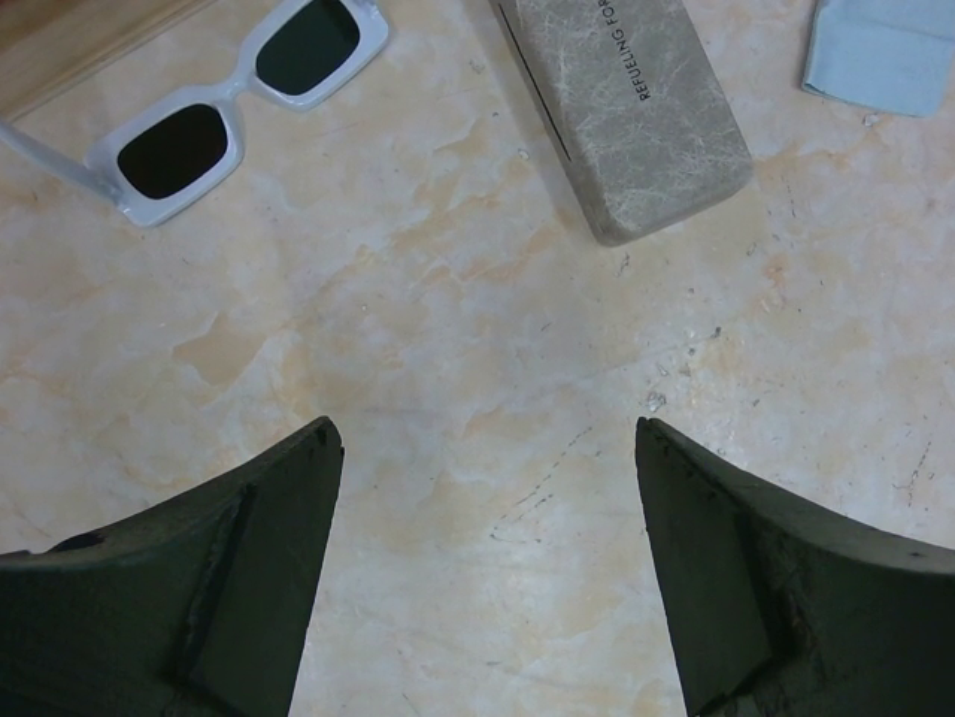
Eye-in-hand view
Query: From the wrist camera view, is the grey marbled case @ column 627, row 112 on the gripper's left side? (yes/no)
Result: no
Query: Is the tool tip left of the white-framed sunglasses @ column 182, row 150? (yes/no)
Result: no
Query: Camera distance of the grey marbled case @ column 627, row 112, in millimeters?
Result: 237
